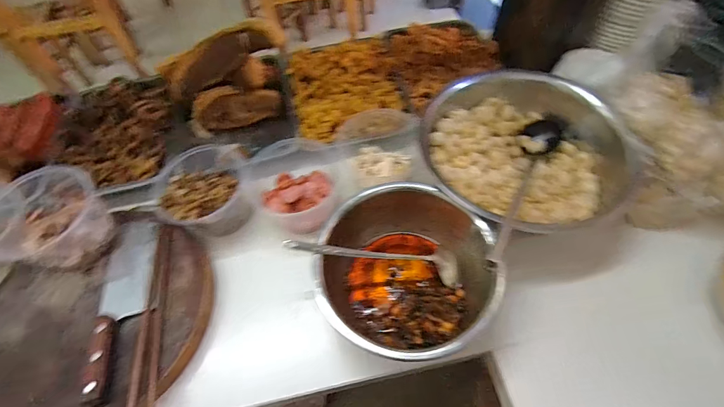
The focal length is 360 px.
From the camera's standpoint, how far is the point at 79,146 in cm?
83.2

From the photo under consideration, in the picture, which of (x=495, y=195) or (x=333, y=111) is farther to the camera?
(x=333, y=111)

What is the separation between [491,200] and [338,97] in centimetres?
38.2

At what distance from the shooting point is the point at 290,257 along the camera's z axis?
0.698 metres

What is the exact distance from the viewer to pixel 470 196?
60.6cm

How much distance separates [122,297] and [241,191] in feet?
0.844

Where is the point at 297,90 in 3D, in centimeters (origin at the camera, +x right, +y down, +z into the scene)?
(-14.9, -26.1, 83.1)

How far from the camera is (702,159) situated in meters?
0.563

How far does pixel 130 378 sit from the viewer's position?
0.508m

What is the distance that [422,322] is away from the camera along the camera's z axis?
0.553 metres

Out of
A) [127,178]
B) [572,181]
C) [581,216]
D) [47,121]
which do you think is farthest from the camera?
[47,121]

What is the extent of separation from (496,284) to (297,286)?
366mm

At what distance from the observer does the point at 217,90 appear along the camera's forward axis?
0.832 meters

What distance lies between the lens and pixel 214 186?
0.671m

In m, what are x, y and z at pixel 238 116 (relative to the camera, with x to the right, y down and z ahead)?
(-0.286, -0.201, 0.830)

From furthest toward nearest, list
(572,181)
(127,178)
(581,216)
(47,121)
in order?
1. (47,121)
2. (127,178)
3. (572,181)
4. (581,216)

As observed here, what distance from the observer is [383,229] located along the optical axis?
662 millimetres

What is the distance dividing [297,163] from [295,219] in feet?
0.472

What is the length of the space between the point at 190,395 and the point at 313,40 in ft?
7.545

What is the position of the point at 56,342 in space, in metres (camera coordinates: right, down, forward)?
(-0.476, 0.216, 0.558)

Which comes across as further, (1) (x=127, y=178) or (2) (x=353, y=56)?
(2) (x=353, y=56)

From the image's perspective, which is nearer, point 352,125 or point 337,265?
point 337,265

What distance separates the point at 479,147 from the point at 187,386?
0.626 meters
